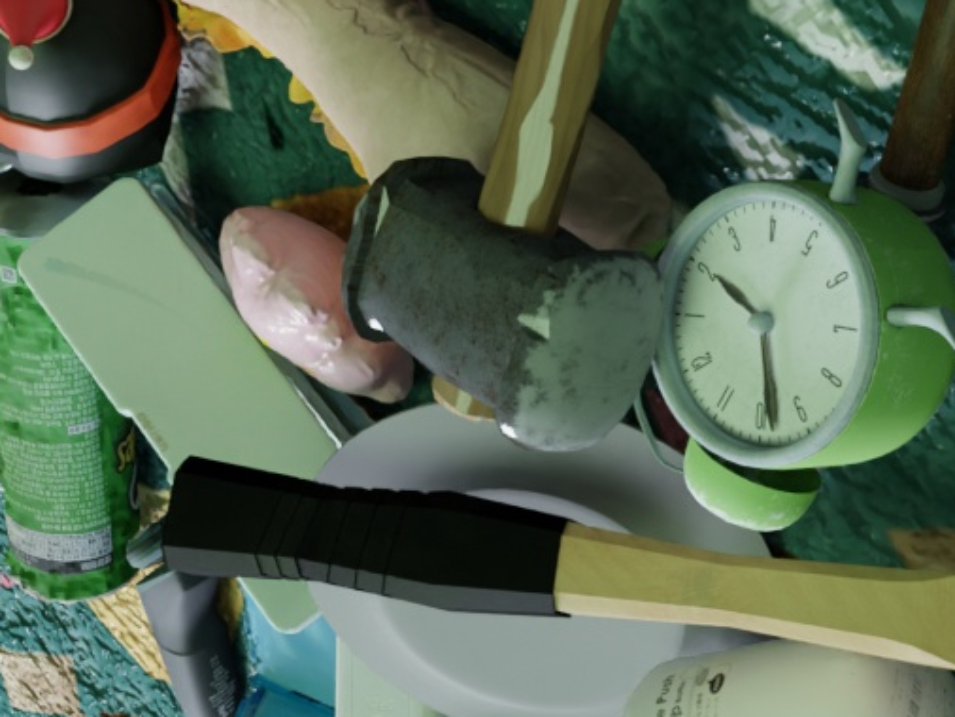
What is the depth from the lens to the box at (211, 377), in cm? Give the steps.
Edge pixels: (42, 236), (314, 614)
Actual size across the view ~ 20.1 cm
Apparent size = sqrt((314 - 42)**2 + (614 - 236)**2) = 466 px
Focal length ~ 1730 px
Distance from the camera = focal length * actual size / apparent size = 1730 * 20.1 / 466 = 74.6 cm
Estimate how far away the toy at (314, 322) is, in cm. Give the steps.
Edge pixels: (250, 206), (361, 397)
Actual size across the view ~ 8.8 cm
Apparent size = sqrt((361 - 250)**2 + (397 - 206)**2) = 221 px
Distance from the camera = focal length * actual size / apparent size = 1730 * 8.8 / 221 = 68.9 cm
